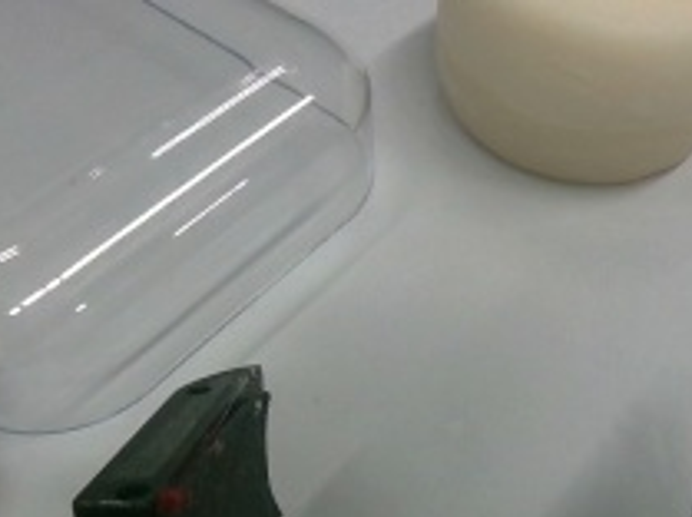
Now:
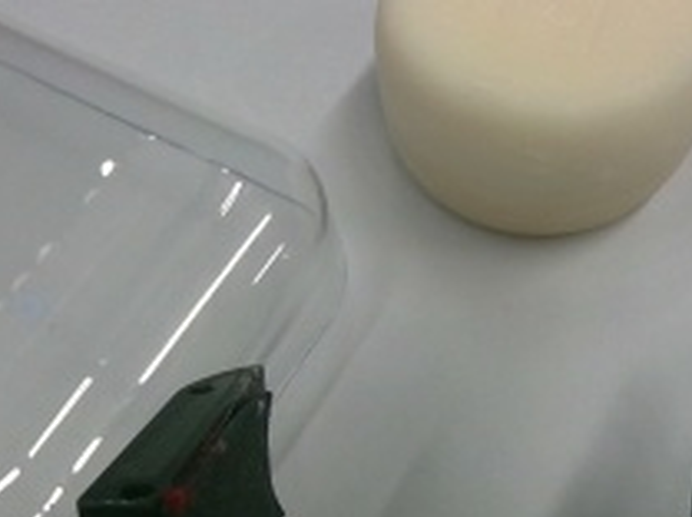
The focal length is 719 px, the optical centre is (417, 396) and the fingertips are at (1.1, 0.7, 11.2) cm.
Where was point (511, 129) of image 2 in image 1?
[563, 37]
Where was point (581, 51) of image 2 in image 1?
out of view
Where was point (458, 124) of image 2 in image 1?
[512, 25]
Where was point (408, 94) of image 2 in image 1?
[464, 3]
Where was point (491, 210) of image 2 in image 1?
[523, 138]
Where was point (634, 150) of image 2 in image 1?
[674, 87]
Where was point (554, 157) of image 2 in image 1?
[599, 74]
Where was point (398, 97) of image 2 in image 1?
[453, 7]
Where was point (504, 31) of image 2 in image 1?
out of view
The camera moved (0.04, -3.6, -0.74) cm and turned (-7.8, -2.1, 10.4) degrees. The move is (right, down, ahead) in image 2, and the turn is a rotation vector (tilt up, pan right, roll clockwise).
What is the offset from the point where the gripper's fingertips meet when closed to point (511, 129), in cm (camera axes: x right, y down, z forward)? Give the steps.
Same point in image 1: (563, 37)
Lens distortion: small
Without the rotation = (563, 37) rotated by (7.8, 2.1, -10.4) degrees = (521, -124)
Disparity in y = -124 - 129 = -253 px
Pixels from centre = -124 - 396 = -520 px
Depth = (focal length × move down - pixels from centre × move ahead) / disparity = (719 × (-3.6) - (-520) × (-0.74)) / (-253) = (-2588.4 - 384.8) / (-253) = -2973.2 / (-253) = 11.8 cm
Right of the camera = (x - centre x) × depth / focal length = (511 - 417) × 11.8 / 719 = 1.5 cm
Down from the camera = (y - centre y) × depth / focal length = (129 - 396) × 11.8 / 719 = -4.4 cm
From the fingertips = (right, down, depth) - fingertips = (1.5, -4.4, 11.8) - (1.1, 0.7, 11.2) = (0.4, -5.1, 0.6) cm
Between the fingers? no
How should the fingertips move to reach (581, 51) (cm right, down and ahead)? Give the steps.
Same point in image 1: out of view, so can't triangulate
Estimated depth ≈ 11.8 cm
Right of the camera = (x - centre x) × depth / focal length = (581 - 417) × 11.8 / 719 = 2.7 cm
Down from the camera = (y - centre y) × depth / focal length = (51 - 396) × 11.8 / 719 = -5.7 cm
From the fingertips = (right, down, depth) - fingertips = (2.7, -5.7, 11.8) - (1.1, 0.7, 11.2) = (1.6, -6.4, 0.6) cm
Between the fingers? no
